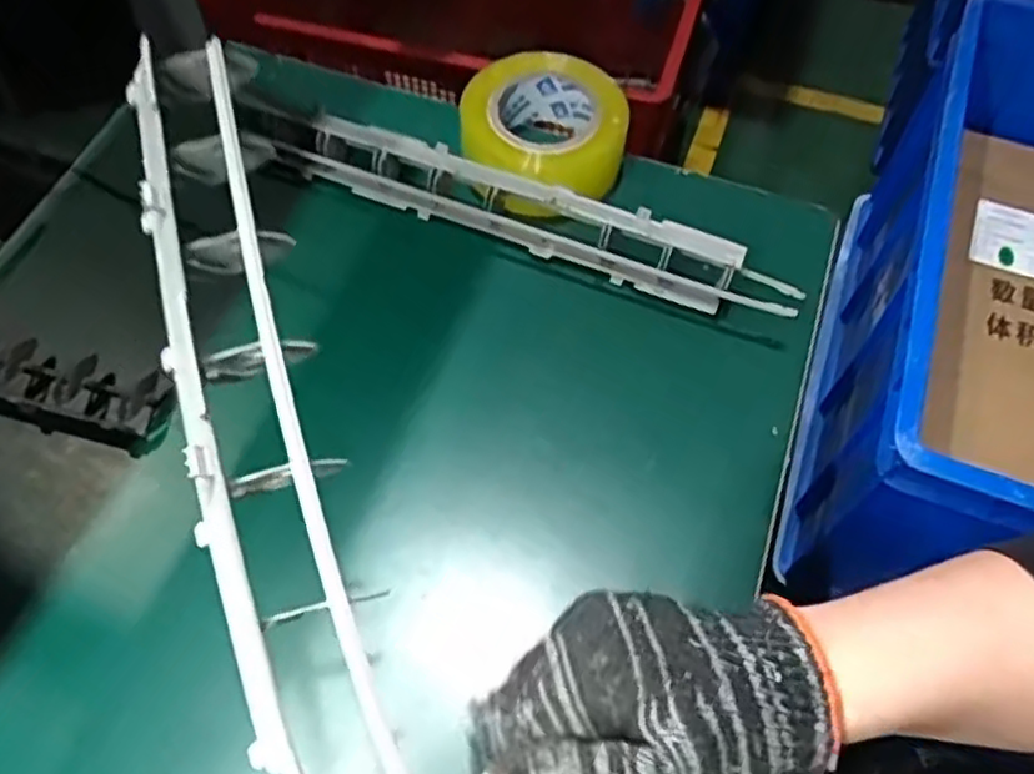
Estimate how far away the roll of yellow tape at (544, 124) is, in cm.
64.8
